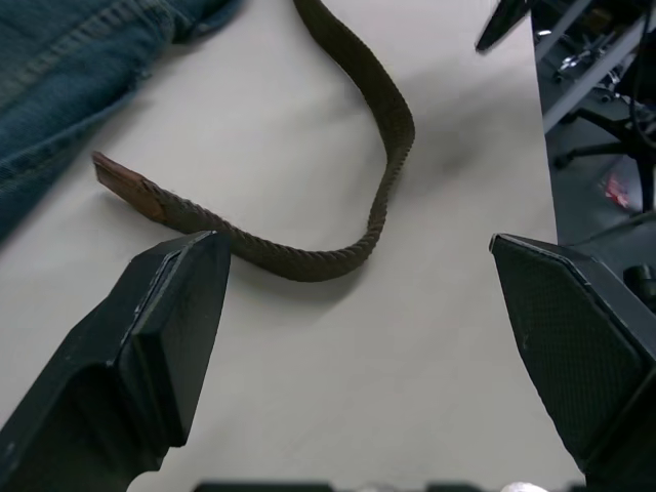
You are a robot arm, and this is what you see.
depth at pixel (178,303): 6.5 centimeters
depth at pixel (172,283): 6.6 centimeters
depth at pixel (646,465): 5.7 centimeters
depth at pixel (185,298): 6.8 centimeters
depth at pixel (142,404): 5.9 centimeters
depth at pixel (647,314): 6.2 centimeters
